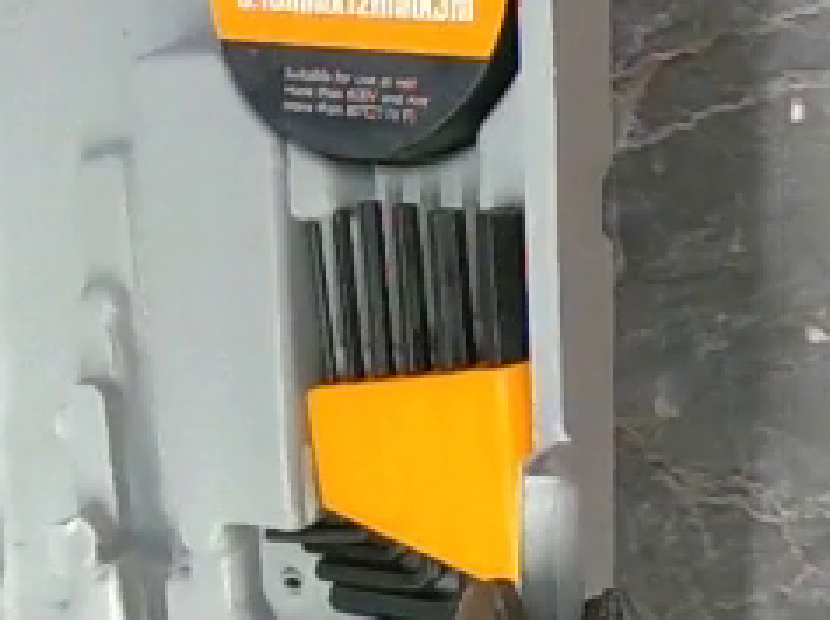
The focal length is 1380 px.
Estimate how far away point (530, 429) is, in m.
0.15
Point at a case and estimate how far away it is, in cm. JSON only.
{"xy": [579, 141], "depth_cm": 14.7}
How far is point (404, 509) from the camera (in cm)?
17.1
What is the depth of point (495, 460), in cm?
15.8
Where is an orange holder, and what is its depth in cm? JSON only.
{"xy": [418, 460], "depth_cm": 16.7}
